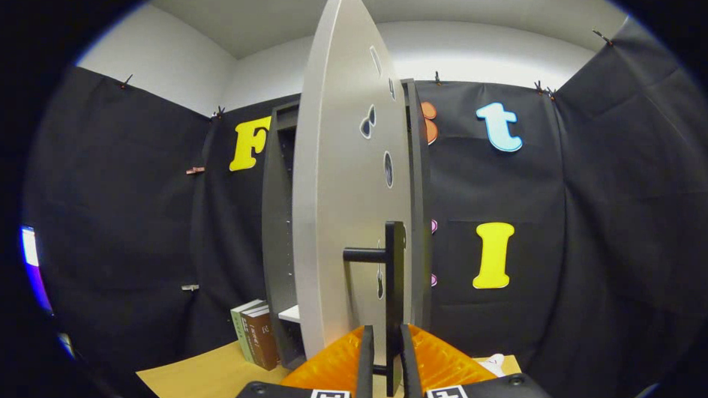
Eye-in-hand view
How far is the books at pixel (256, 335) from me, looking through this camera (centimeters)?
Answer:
The distance between the lens and the books at pixel (256, 335) is 53.6 centimeters.
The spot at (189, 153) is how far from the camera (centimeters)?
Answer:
The depth of the spot at (189, 153) is 104.3 centimeters.
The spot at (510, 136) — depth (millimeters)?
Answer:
The spot at (510, 136) is at a depth of 801 millimeters.
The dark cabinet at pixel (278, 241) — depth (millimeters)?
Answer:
The estimated depth of the dark cabinet at pixel (278, 241) from the camera is 537 millimeters.
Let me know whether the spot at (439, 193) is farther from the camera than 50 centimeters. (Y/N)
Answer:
Y
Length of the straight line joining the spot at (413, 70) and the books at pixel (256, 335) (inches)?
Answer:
The distance from the spot at (413, 70) to the books at pixel (256, 335) is 54.8 inches.
